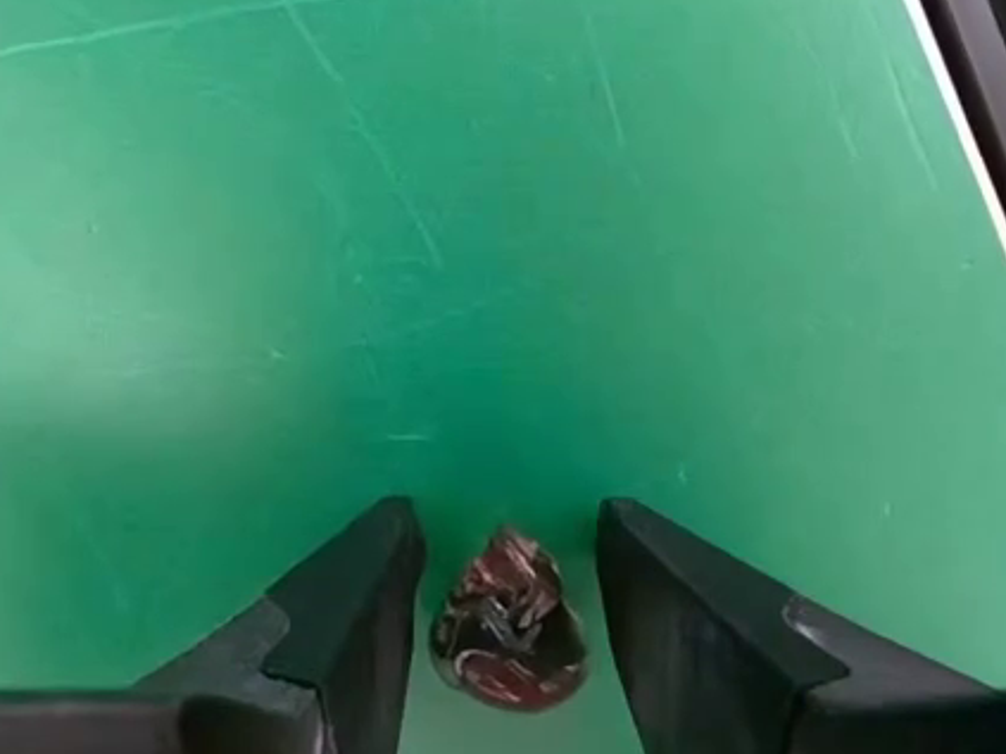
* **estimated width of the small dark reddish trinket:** 1.9cm
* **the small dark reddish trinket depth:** 9.5cm
